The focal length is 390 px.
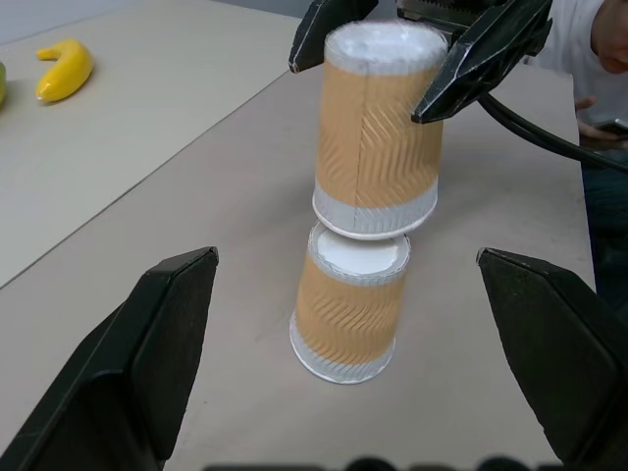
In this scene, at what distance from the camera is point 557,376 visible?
0.071m

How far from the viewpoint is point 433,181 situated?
0.179 metres

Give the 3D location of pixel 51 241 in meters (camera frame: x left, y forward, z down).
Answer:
(0.206, 0.301, 0.005)

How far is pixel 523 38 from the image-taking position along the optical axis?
13.7 centimetres

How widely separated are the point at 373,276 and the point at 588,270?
0.223 meters

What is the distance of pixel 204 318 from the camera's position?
3.62 inches

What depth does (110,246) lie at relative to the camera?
11.80 inches

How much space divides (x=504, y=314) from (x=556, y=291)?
20 millimetres

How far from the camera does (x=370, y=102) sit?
148 mm

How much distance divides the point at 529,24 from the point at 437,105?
4.3cm

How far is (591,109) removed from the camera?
0.881 metres

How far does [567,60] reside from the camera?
88.0 centimetres

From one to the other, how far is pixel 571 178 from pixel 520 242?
5.28 inches

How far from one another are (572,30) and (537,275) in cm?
106.5

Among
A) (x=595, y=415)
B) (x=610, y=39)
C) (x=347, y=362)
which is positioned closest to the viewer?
(x=595, y=415)

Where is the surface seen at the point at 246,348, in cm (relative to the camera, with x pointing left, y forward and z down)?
(4.3, 24.5, 7.2)

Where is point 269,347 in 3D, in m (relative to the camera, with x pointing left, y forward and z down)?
(0.028, 0.246, 0.072)

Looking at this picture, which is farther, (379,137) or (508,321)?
(379,137)

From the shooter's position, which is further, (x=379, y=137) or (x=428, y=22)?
(x=428, y=22)

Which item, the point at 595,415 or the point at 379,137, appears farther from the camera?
the point at 379,137

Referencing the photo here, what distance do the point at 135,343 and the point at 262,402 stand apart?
0.180m

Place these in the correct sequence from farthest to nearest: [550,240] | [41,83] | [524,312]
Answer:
[41,83]
[550,240]
[524,312]

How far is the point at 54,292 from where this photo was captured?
10.55 inches
